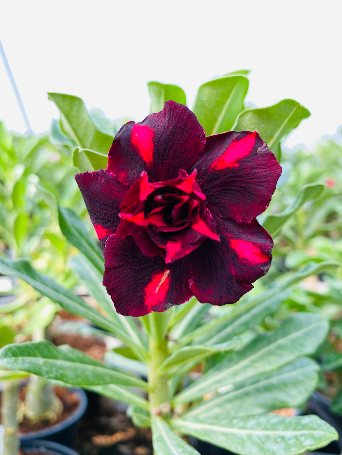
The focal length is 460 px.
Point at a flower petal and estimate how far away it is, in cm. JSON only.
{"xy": [157, 144], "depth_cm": 15.6}
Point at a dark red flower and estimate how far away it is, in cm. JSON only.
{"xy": [181, 212], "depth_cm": 14.4}
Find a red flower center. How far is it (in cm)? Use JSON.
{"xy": [166, 216], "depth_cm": 14.7}
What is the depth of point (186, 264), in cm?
15.4
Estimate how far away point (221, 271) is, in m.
0.152
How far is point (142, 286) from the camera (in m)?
0.151
